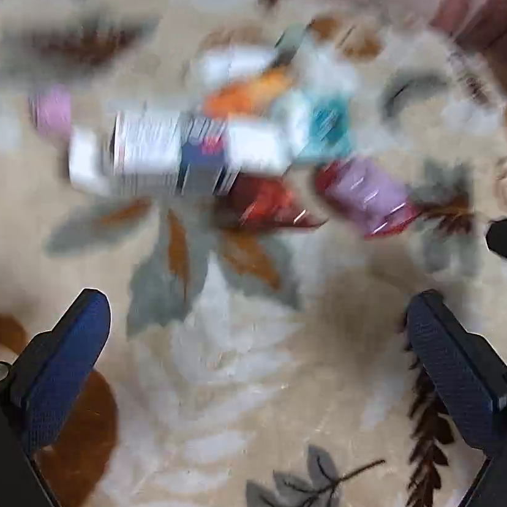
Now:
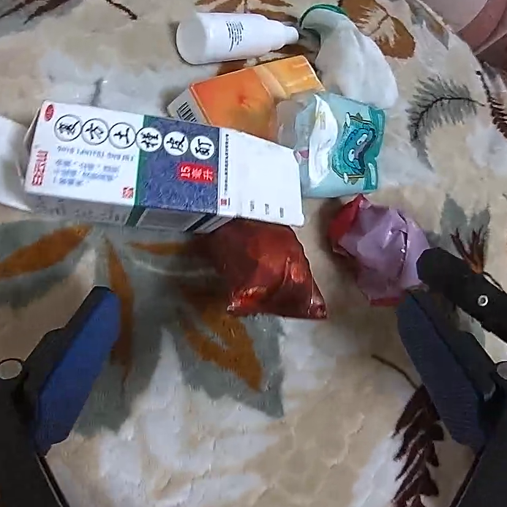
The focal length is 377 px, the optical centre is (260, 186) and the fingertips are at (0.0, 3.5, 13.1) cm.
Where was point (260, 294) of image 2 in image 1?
[265, 211]
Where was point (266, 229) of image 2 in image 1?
[262, 178]
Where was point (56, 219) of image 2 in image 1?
[130, 195]
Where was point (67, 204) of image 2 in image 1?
[139, 178]
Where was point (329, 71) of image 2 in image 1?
[300, 76]
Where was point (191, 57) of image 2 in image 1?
[202, 81]
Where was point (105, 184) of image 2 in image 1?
[162, 159]
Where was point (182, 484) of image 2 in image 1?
[232, 359]
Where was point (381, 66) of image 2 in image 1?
[343, 66]
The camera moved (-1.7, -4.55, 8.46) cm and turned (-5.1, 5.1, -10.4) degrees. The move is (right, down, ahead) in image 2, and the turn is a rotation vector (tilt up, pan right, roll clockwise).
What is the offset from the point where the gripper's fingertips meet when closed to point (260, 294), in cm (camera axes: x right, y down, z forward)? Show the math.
Match in image 1: (265, 211)
Lens distortion: small
With the camera's turn undone = (265, 211) rotated by (5.1, -5.1, 10.4) degrees = (230, 175)
Disparity in y = 175 - 294 = -119 px
Pixels from centre = 175 - 186 = -11 px
Depth = (focal length * move down - pixels from centre * move ahead) / disparity = (377 * (-4.55) - (-11) * 8.46) / (-119) = (-1715.35 - (-93.06)) / (-119) = -1622.29 / (-119) = 13.6 cm
Right of the camera = (x - centre x) * depth / focal length = (260 - 260) * 13.6 / 377 = 0.0 cm
Down from the camera = (y - centre y) * depth / focal length = (294 - 186) * 13.6 / 377 = 3.9 cm
From the fingertips = (right, down, depth) - fingertips = (0.0, 3.9, 13.6) - (0.0, 3.5, 13.1) = (0.0, 0.4, 0.5) cm
Between the fingers? yes
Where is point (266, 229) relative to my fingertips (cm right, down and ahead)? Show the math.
Match in image 1: (262, 178)
Lens distortion: small
With the camera's turn undone = (262, 178) rotated by (5.1, -5.1, 10.4) degrees = (233, 142)
Disparity in y = 142 - 229 = -87 px
Pixels from centre = 142 - 186 = -44 px
Depth = (focal length * move down - pixels from centre * move ahead) / disparity = (377 * (-4.55) - (-44) * 8.46) / (-87) = (-1715.35 - (-372.24)) / (-87) = -1343.11 / (-87) = 15.4 cm
Right of the camera = (x - centre x) * depth / focal length = (266 - 260) * 15.4 / 377 = 0.2 cm
Down from the camera = (y - centre y) * depth / focal length = (229 - 186) * 15.4 / 377 = 1.8 cm
From the fingertips = (right, down, depth) - fingertips = (0.2, 1.8, 15.4) - (0.0, 3.5, 13.1) = (0.2, -1.7, 2.3) cm
Between the fingers? no
